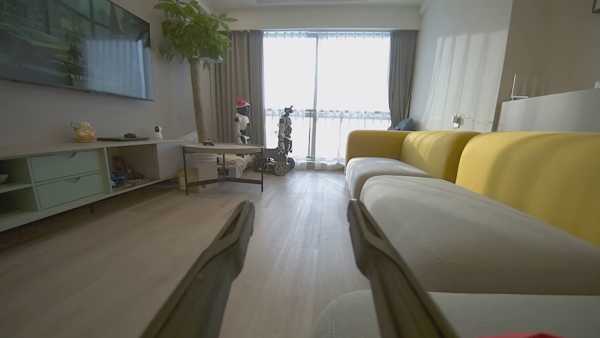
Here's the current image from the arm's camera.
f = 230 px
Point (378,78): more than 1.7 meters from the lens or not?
yes

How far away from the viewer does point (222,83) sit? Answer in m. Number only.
3.72

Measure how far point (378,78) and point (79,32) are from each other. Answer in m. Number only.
3.56

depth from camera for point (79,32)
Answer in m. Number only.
1.59

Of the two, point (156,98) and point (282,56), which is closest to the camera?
point (156,98)

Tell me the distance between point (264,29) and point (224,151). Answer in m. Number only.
2.57

